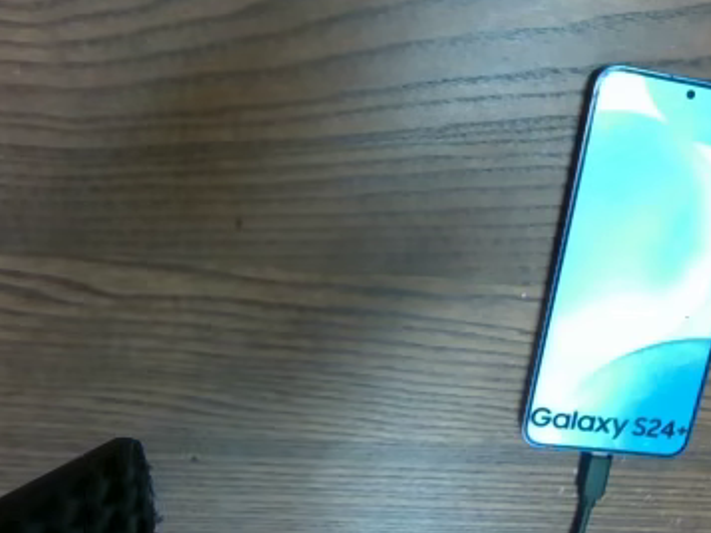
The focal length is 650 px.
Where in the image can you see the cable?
(582,524)

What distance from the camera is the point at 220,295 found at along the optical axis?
10.29 inches

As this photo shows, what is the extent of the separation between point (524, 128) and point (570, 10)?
0.046 m

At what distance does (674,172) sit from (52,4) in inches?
9.03

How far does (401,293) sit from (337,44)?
97mm

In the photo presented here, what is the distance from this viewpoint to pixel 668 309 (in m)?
0.247

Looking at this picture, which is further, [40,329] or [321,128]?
[40,329]

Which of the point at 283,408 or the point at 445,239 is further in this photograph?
the point at 283,408

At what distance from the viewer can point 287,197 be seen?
9.84 inches

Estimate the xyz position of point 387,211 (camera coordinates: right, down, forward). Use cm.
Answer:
(1.3, -2.1, 25.0)

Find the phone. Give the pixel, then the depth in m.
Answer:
[650, 265], 0.243 m

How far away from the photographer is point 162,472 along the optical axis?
28.3 cm

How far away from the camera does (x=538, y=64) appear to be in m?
0.232

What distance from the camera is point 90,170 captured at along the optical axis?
0.250 m

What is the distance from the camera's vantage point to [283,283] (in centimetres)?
25.9

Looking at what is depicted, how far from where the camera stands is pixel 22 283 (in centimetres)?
26.3

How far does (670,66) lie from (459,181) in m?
0.093

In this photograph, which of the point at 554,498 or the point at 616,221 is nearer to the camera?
the point at 616,221

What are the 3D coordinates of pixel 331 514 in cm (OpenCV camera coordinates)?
(-0.9, 10.7, 28.7)
